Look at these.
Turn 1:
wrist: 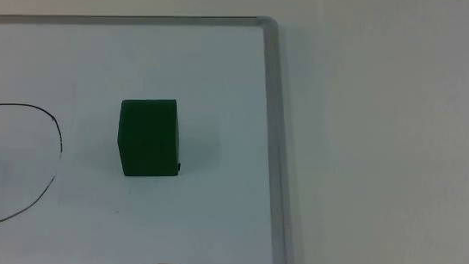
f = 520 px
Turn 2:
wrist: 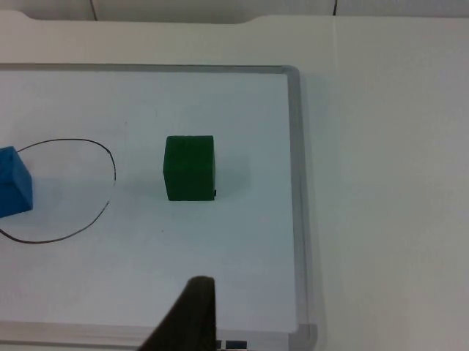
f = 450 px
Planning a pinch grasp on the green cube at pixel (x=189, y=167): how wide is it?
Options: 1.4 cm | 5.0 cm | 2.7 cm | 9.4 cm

5.0 cm

